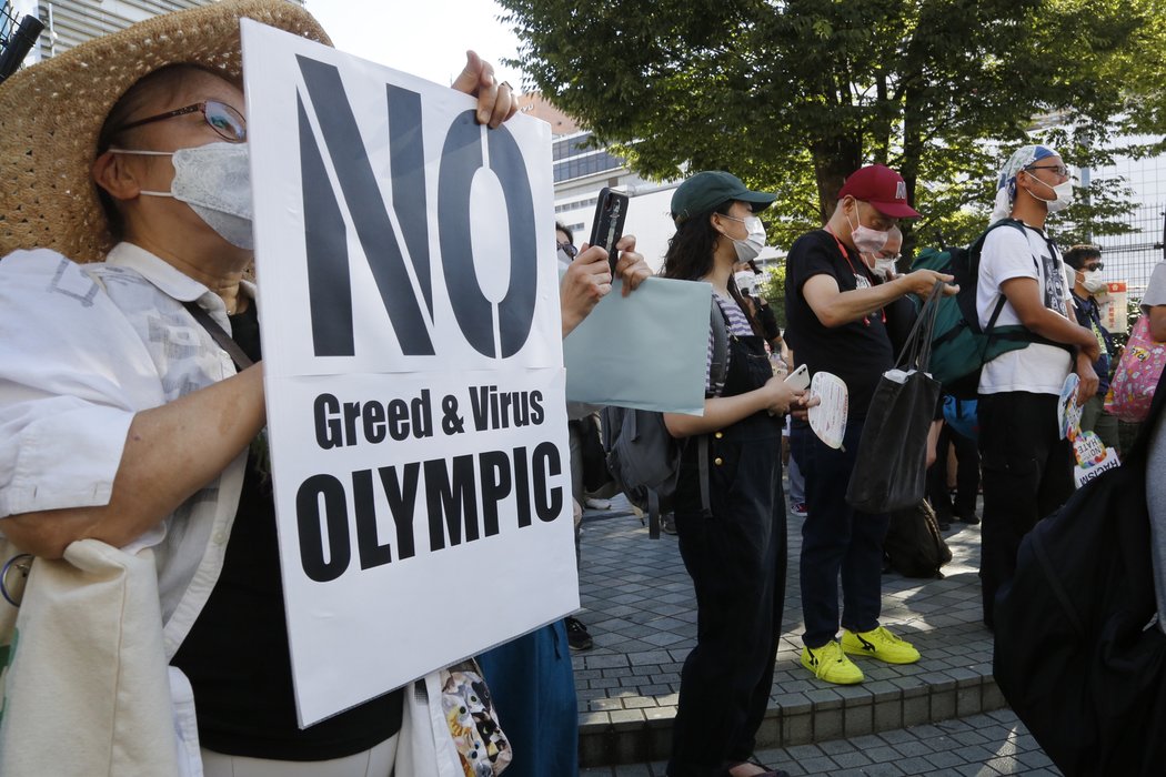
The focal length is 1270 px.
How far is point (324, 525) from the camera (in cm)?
160.2
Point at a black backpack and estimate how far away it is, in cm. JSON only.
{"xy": [656, 446], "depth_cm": 284.3}
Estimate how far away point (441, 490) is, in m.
1.724
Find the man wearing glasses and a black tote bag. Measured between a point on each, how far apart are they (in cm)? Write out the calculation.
Man wearing glasses: at (1025, 370), depth ≈ 368.1 cm
Black tote bag: at (898, 426), depth ≈ 335.4 cm
Offset in the image plane ≈ 47.8 cm
Depth offset = 368.1 − 335.4 = 32.7 cm
Straight-line distance = √(offset in the image plane² + depth offset²) = √(47.8² + 32.7²) = 57.9 cm
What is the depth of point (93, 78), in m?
1.753
